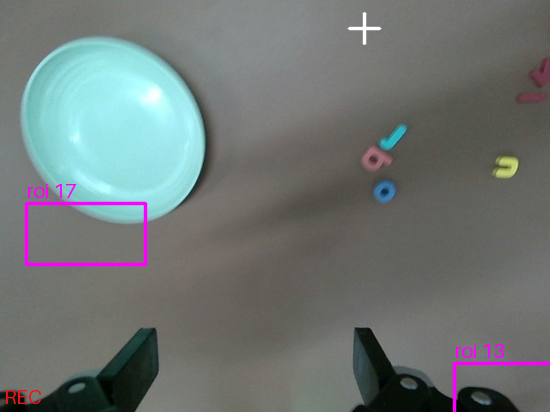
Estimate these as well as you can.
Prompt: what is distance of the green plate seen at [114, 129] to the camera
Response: 0.38 m.

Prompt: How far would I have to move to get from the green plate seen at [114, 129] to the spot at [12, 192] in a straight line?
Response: 0.16 m.

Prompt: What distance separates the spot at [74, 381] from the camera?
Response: 0.10 m.

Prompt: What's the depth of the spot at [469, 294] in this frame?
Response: 0.47 m.

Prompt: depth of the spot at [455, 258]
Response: 0.45 m.

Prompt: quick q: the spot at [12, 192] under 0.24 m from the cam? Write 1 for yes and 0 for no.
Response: 0

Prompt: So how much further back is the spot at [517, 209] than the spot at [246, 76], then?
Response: 0.06 m.

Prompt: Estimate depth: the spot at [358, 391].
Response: 0.53 m.

